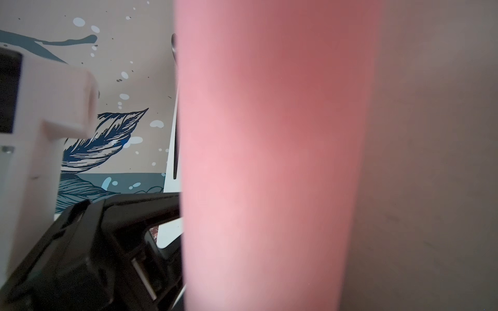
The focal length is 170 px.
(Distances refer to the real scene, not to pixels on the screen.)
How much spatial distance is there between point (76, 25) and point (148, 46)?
103 mm

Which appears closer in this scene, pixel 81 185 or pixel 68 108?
pixel 68 108

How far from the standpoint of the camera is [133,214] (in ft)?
0.31

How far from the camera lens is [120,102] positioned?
0.35m

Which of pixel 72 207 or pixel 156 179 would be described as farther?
pixel 156 179

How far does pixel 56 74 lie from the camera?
0.07 m

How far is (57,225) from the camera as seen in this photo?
95 mm

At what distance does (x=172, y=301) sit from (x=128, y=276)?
3.5 cm

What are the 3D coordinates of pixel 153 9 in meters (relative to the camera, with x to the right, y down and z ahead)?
(-0.183, -0.254, 0.331)

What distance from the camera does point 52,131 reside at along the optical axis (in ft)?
0.23

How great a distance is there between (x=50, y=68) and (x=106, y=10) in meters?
0.35

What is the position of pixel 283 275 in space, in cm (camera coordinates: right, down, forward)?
(1.2, 4.0, 6.2)

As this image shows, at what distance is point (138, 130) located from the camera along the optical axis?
0.38 m

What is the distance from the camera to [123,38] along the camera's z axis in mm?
321

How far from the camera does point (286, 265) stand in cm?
6.2

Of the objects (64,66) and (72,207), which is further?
(72,207)

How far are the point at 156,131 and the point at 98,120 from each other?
102 mm
